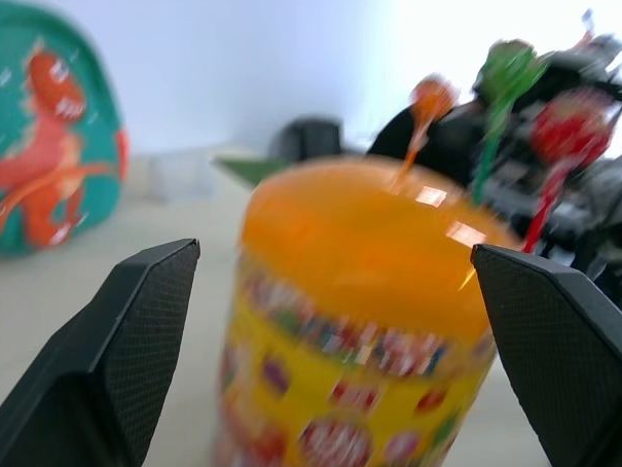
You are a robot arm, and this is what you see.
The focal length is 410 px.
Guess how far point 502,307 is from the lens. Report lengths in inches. 3.5
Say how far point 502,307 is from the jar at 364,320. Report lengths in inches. 2.0
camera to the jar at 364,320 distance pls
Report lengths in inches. 5.2
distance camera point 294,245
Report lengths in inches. 5.6
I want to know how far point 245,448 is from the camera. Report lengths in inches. 6.9
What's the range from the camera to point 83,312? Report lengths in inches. 2.5
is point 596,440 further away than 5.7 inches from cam No.
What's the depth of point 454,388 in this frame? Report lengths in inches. 5.9
